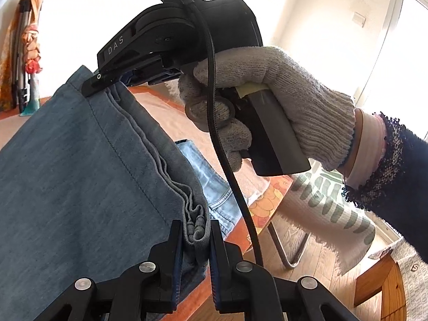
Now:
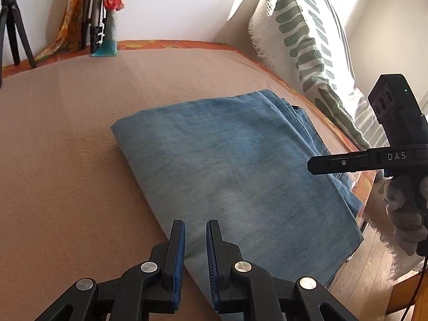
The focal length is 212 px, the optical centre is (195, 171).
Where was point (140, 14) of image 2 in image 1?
[60, 70]
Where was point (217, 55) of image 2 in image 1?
hidden
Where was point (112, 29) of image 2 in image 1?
[34, 90]
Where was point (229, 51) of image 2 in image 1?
[142, 93]
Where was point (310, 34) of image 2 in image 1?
hidden
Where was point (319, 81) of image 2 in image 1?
hidden
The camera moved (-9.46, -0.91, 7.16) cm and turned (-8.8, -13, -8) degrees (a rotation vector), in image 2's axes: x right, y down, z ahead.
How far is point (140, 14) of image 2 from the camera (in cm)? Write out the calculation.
Match in image 1: (60, 70)
Lens distortion: too large to triangulate
Depth: about 43.6 cm
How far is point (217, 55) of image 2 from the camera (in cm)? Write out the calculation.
Match in image 1: hidden, so can't triangulate
Depth: about 54.9 cm
